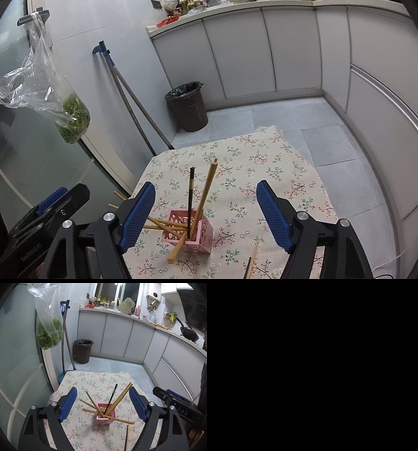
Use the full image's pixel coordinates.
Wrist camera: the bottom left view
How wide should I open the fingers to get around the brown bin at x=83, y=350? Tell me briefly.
Looks like 24.5 cm.

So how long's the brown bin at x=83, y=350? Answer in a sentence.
It measures roughly 37.8 cm.

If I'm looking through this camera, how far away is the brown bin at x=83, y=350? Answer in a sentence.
I'd estimate 102.0 cm.

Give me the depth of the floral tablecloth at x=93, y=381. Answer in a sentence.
It's about 52.6 cm away.

